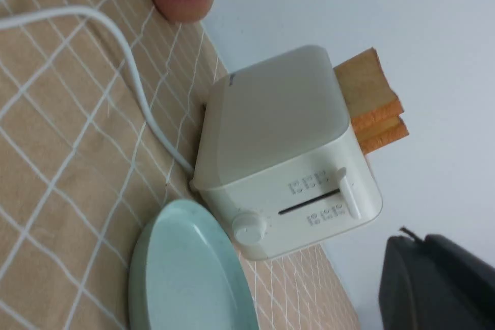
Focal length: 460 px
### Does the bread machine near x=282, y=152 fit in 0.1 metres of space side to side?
No.

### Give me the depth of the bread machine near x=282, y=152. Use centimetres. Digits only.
41.3

